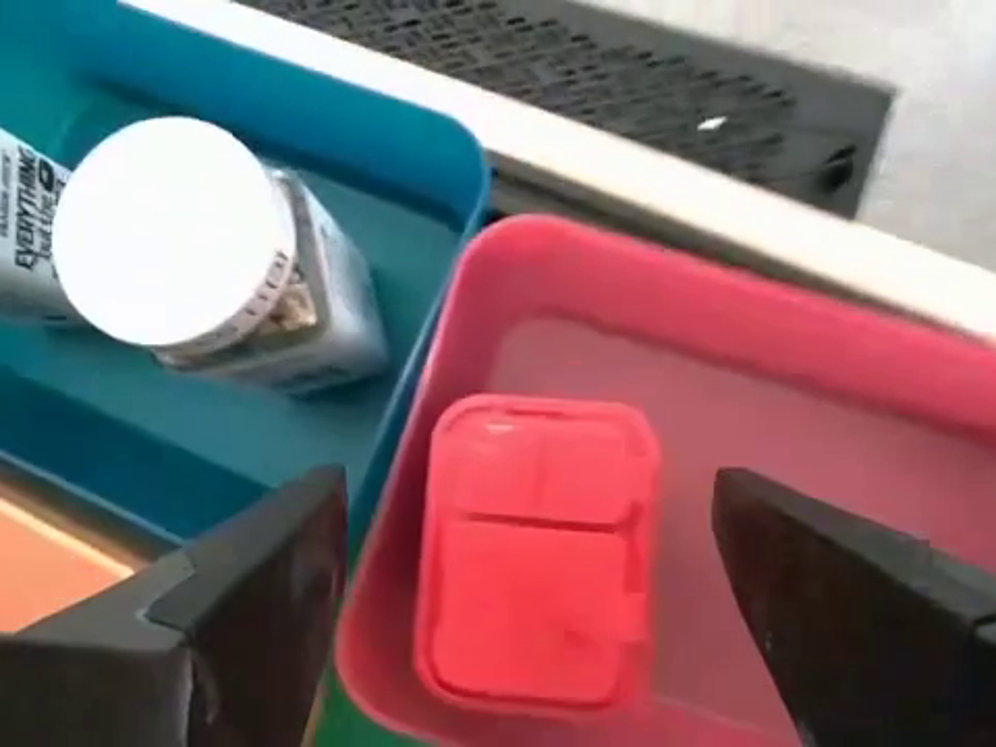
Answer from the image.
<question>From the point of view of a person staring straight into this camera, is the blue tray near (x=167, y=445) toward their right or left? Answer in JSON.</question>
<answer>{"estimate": "right"}</answer>
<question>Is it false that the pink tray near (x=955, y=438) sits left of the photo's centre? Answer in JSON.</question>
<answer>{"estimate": "yes"}</answer>
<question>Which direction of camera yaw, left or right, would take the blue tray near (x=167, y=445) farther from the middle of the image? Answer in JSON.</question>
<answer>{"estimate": "right"}</answer>
